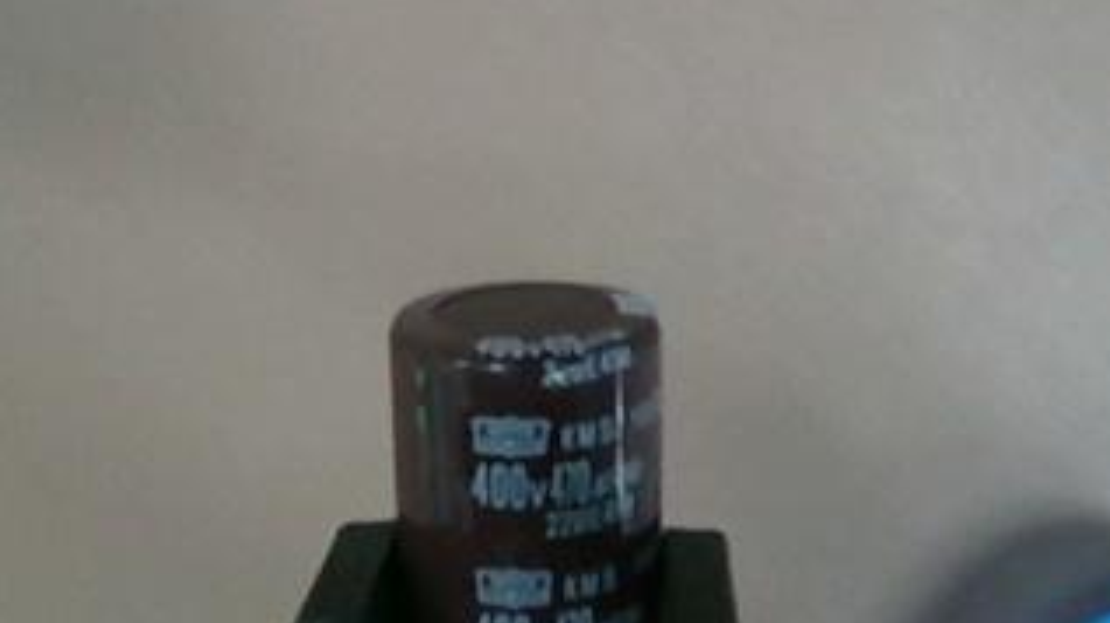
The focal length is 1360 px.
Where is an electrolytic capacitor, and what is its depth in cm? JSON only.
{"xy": [526, 519], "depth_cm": 13.5}
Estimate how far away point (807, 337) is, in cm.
30.9
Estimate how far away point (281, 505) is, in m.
0.30
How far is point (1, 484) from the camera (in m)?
0.29
